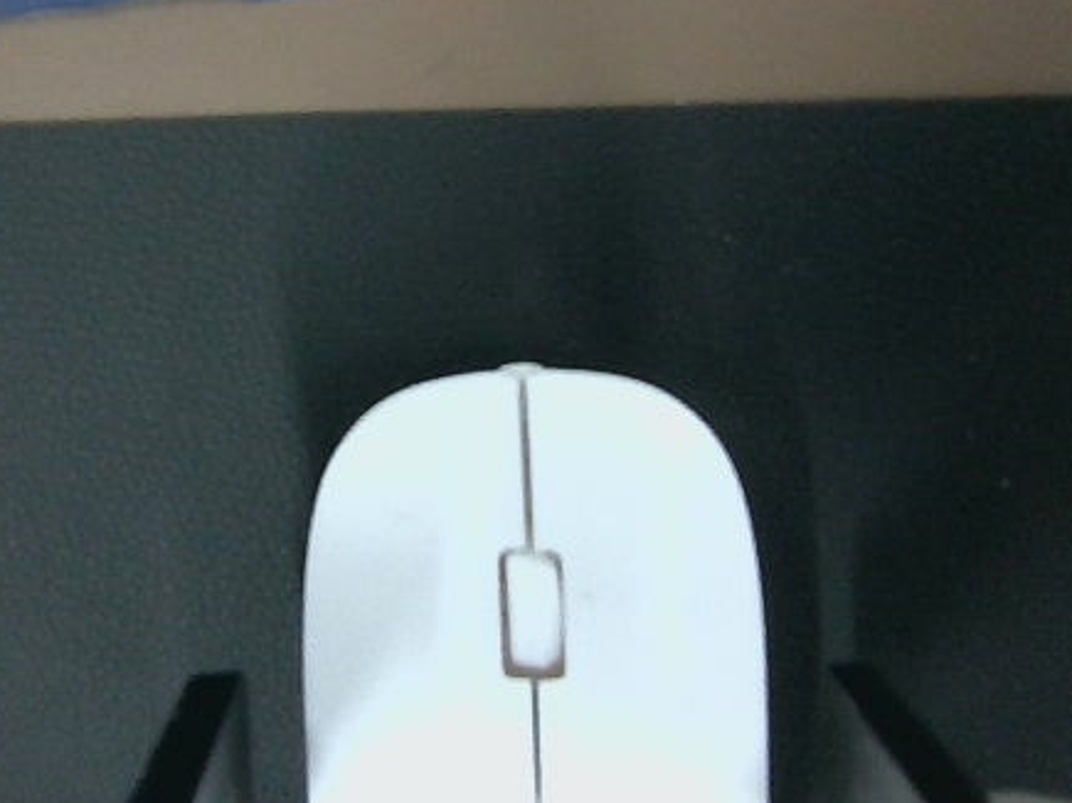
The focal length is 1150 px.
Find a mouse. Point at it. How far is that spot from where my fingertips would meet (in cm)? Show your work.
Where the fingertips would meet: pixel (528, 713), depth ~ 16.0 cm
Mouse: pixel (533, 639), depth ~ 14.0 cm
Forward = object depth - fingertip depth = 14.0 - 16.0 = -2.0 cm
Right of the fingertips ~ -0.1 cm
Down from the fingertips ~ -1.6 cm
Total distance = sqrt(forward**2 + right**2 + down**2) = sqrt((-2.0)**2 + (-0.1)**2 + (-1.6)**2) = 2.6 cm
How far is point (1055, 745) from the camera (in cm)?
16.4
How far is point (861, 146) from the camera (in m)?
0.148
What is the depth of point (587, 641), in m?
0.139
